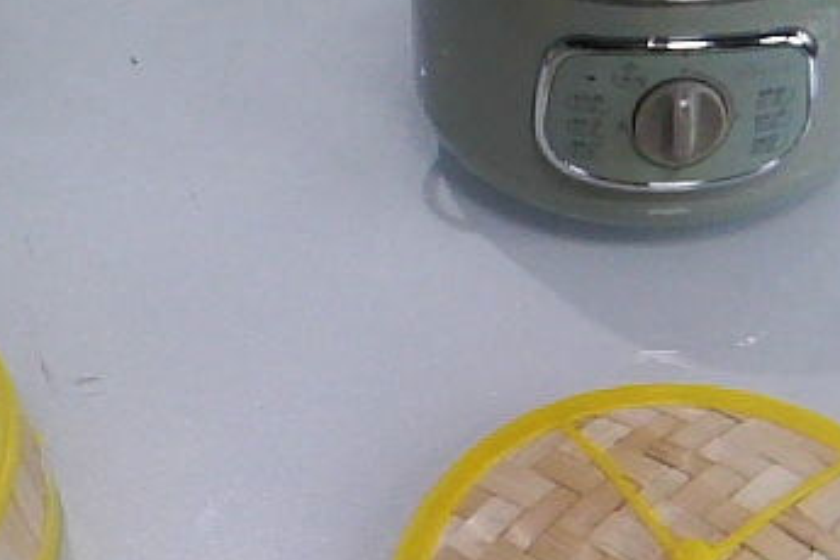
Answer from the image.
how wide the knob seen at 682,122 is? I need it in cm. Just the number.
4.1
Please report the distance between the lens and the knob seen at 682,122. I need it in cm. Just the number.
51.7
